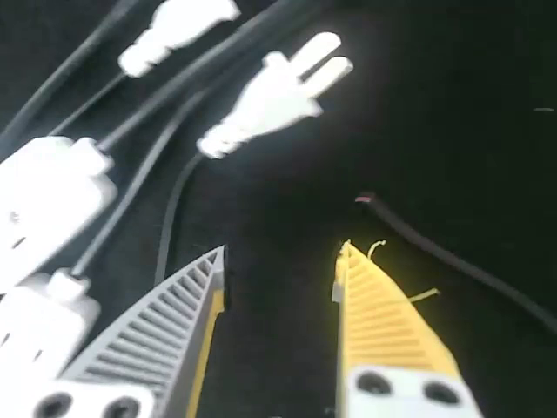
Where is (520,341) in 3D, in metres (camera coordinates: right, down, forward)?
(0.103, 0.057, 0.163)

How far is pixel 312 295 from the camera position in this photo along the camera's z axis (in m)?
0.15

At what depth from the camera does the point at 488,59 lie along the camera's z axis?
0.14m

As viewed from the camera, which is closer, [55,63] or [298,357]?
[55,63]

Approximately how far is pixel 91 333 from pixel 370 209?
4.53 inches

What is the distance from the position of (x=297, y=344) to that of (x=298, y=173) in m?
0.07

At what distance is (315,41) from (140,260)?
99 millimetres

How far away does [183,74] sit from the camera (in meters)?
0.13

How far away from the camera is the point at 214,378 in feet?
0.52

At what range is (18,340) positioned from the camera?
134 mm

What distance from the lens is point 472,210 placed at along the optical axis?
0.15 m

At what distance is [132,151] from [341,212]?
7.7 cm

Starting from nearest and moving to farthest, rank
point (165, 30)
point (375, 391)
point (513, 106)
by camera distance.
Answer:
point (375, 391) → point (165, 30) → point (513, 106)

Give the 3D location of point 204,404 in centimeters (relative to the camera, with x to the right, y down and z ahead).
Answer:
(-2.6, 8.2, 16.2)

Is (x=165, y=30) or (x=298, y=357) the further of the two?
(x=298, y=357)

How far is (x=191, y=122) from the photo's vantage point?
0.14m

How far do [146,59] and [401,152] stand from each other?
0.302 ft

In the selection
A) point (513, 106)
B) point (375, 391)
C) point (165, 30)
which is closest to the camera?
point (375, 391)

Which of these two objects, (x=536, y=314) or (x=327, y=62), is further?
(x=536, y=314)

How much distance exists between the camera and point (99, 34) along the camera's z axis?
0.413 ft

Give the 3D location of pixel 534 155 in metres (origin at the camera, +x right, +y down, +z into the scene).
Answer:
(0.098, -0.018, 0.145)

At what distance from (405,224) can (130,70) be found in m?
0.11

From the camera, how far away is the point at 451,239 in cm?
15.1
